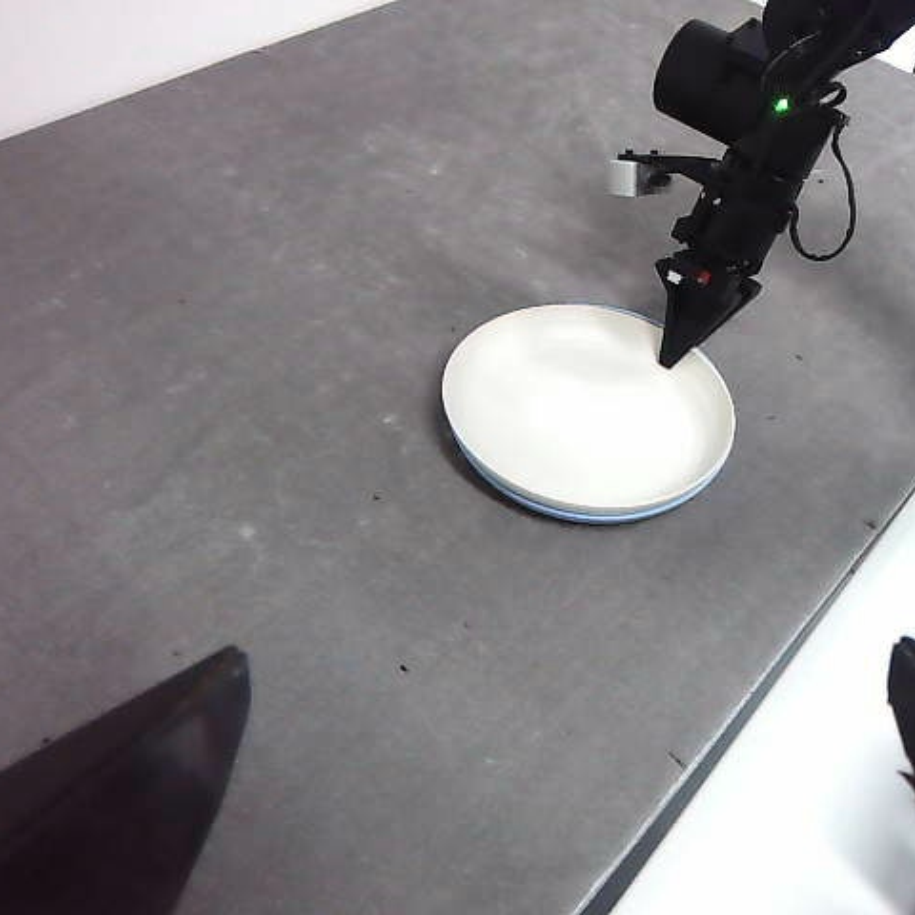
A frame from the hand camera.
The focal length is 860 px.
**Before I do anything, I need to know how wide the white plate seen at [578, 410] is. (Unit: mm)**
About 202 millimeters, judging by the image.

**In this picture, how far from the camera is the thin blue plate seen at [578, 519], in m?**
I'd say 0.557 meters.

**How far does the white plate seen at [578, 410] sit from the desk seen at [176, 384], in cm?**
~28.0 centimeters

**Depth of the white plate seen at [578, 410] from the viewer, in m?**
The white plate seen at [578, 410] sits about 0.613 meters away.

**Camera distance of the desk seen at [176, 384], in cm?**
Maybe 60.4 centimeters.

